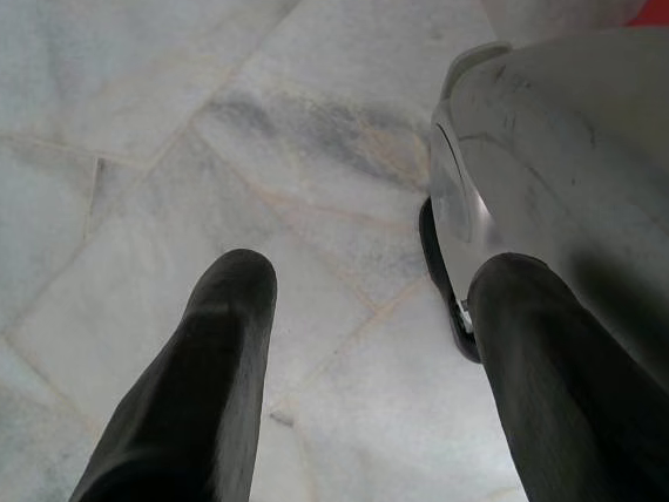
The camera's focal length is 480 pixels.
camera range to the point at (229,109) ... 0.559 m
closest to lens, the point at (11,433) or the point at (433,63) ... The point at (433,63)
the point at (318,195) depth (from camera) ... 0.557 m
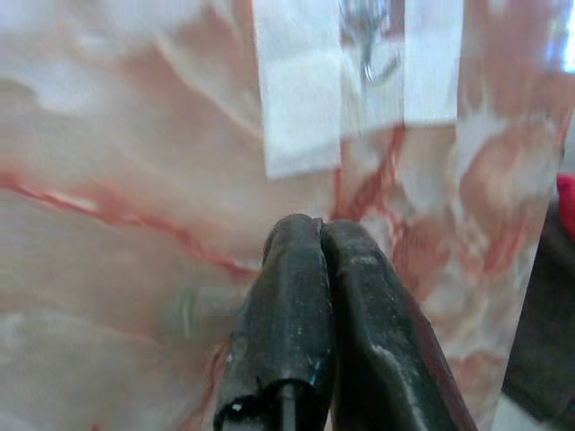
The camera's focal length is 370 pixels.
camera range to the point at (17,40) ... 0.092 m
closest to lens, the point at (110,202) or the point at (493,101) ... The point at (110,202)
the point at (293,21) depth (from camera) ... 0.121 m
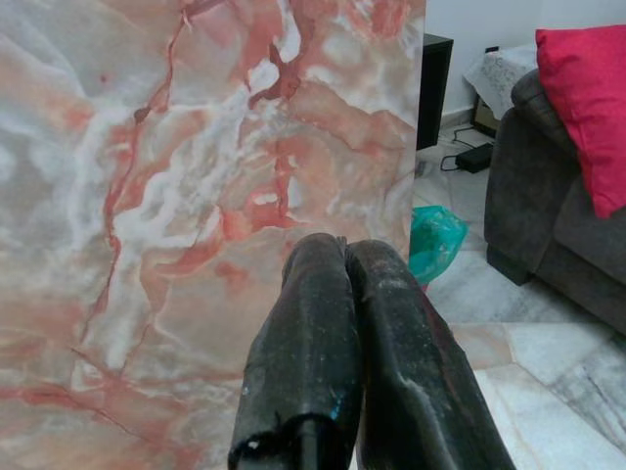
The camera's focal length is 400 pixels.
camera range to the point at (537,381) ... 0.884 m
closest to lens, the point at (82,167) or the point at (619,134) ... The point at (82,167)
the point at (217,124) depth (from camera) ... 0.329 m
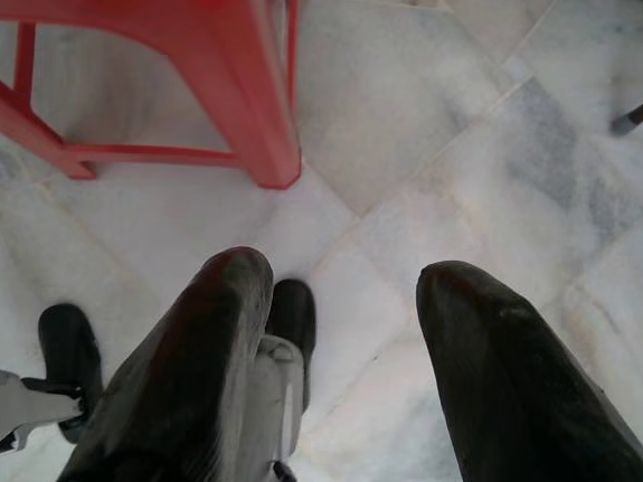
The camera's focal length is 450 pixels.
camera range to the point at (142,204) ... 0.637 m
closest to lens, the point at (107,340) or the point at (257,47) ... The point at (257,47)
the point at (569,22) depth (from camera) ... 0.672 m
